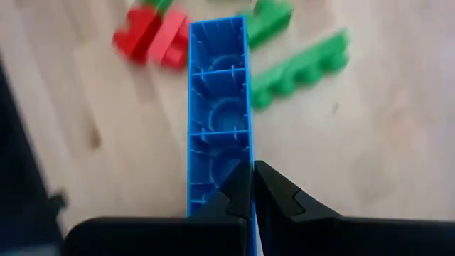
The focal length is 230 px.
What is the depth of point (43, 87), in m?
0.301
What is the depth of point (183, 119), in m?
0.291
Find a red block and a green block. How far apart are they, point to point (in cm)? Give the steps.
Red block: at (168, 50), depth ≈ 26.0 cm
Green block: at (323, 59), depth ≈ 25.0 cm
Offset across the image ≈ 17.1 cm
Depth offset = 26.0 − 25.0 = 1.0 cm
Total distance = √(offset across the image² + depth offset²) = √(17.1² + 1.0²) = 17.1 cm
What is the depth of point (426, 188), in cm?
27.3
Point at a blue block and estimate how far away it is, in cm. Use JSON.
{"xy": [220, 137], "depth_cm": 11.8}
